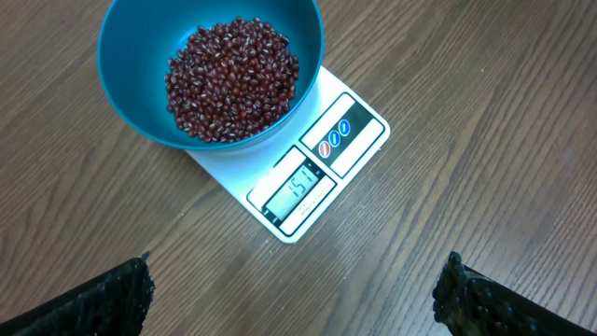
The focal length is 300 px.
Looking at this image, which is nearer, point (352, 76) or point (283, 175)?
point (283, 175)

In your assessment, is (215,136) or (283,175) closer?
(215,136)

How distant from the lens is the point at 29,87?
1.075 feet

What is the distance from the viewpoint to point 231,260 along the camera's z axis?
0.285 metres

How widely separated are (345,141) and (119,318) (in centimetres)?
23.7

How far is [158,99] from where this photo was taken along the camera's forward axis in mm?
266

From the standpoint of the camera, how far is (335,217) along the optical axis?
0.292 metres

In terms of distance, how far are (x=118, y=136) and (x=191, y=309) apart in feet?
0.622

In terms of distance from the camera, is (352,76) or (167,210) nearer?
(167,210)

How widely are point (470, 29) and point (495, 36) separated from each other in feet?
0.092

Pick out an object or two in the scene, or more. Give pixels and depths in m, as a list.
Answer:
- beans [234,78]: 0.256 m
- bowl [131,47]: 0.247 m
- scale [359,132]: 0.291 m

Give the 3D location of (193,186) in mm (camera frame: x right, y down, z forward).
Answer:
(-106, 17, 301)

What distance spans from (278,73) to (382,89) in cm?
12.1

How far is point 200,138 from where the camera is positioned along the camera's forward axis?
10.30 inches

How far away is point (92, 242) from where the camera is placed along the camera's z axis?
0.956 feet

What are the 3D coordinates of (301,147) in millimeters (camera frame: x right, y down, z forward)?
(2, -21, 286)

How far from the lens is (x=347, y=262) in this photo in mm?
284

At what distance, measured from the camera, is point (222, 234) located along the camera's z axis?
0.290 m
